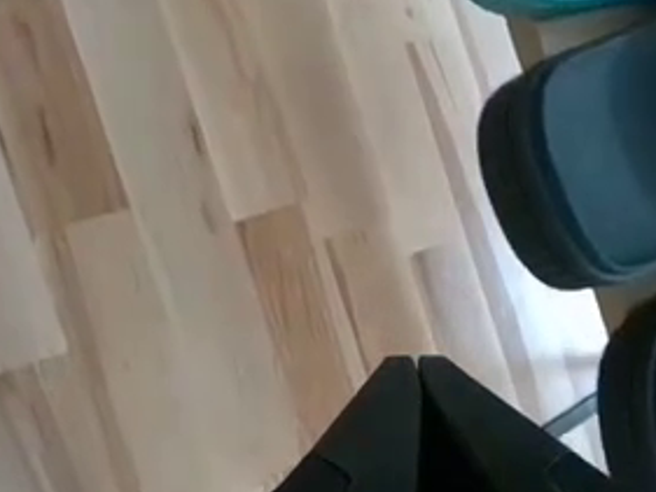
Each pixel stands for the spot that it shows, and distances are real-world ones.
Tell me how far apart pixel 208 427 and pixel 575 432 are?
0.780 feet

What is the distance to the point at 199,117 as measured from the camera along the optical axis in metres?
0.359

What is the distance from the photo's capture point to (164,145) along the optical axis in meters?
0.349

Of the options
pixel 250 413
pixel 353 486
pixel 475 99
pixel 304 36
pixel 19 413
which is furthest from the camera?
pixel 475 99

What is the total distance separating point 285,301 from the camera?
1.211 feet

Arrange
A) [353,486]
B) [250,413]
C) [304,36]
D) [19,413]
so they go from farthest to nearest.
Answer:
[304,36] > [250,413] > [19,413] > [353,486]

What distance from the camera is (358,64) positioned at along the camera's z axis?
411mm

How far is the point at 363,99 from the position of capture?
41.0 cm

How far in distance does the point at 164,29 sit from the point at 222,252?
10.9 cm

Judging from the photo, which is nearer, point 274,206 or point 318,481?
point 318,481

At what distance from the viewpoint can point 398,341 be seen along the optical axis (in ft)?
1.313

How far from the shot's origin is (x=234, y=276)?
35.7cm

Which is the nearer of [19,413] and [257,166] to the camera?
[19,413]

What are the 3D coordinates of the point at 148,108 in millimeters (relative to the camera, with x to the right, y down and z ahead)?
(-82, -63, 347)

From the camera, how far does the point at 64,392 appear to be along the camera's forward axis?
311 millimetres

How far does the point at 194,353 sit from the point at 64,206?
0.281ft

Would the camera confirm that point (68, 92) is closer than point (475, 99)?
Yes

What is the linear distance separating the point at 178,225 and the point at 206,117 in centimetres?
5.5

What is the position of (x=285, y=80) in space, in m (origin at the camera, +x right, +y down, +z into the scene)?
(-0.021, -0.084, 0.386)

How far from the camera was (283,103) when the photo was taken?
1.259ft

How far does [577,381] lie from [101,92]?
1.067ft

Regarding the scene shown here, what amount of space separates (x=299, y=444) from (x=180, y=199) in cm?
13.0

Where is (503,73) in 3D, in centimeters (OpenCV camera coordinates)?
(10.9, -10.7, 46.7)
